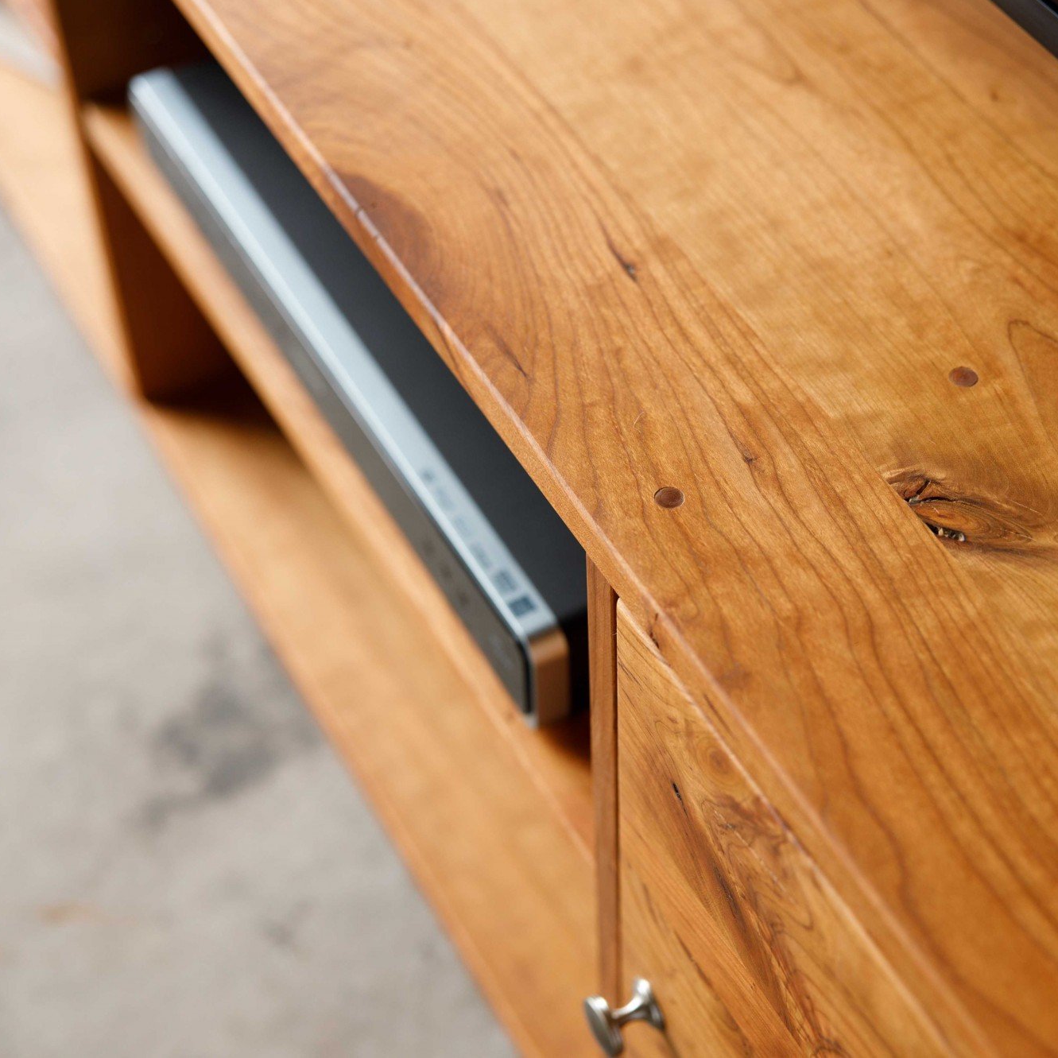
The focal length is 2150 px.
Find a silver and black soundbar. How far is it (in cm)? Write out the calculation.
Position in the image: (379, 386)
Edges: (164, 69), (579, 680)
Apparent size = √((579 - 164)² + (680 - 69)²) = 739 px
Real size ≈ 31.0 cm
Depth = focal length · real size / apparent size = 2150 · 31.0 / 739 = 90.2 cm
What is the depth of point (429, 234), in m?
0.744
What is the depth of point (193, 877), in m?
1.104
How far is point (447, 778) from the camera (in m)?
1.071
